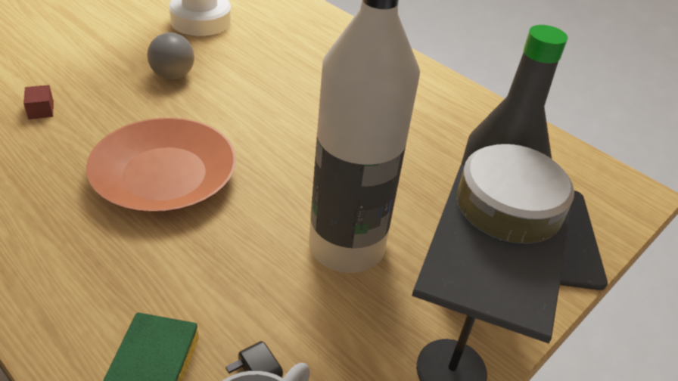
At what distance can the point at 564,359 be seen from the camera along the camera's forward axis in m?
1.490

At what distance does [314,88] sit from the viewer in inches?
37.39

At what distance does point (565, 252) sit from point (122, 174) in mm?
532

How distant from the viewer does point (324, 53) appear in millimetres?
1028

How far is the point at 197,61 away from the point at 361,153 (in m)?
0.494

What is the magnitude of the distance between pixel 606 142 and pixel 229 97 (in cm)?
162.7

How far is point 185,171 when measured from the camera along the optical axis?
0.784 metres

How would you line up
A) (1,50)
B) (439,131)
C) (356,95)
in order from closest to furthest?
(356,95)
(439,131)
(1,50)

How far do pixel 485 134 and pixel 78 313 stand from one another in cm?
42.5

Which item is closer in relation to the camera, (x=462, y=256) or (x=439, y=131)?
(x=462, y=256)

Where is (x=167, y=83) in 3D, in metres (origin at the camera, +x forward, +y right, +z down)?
(0.928, -0.250, -0.156)

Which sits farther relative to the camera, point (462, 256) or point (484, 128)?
point (484, 128)

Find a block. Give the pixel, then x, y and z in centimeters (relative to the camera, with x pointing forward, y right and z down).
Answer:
(38, 102), at (82.7, -39.1, -11.5)

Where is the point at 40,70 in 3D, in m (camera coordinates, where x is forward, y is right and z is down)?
(0.924, -0.434, -0.175)

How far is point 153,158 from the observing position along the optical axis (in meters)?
0.797

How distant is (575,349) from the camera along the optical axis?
1.513 m

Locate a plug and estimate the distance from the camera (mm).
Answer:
[256, 360], 582 mm

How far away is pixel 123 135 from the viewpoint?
31.55 inches

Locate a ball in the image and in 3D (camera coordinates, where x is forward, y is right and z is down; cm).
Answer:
[170, 56], at (88.9, -23.6, -18.8)

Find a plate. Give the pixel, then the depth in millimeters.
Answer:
[160,164], 790 millimeters

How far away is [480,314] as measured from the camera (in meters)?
0.432
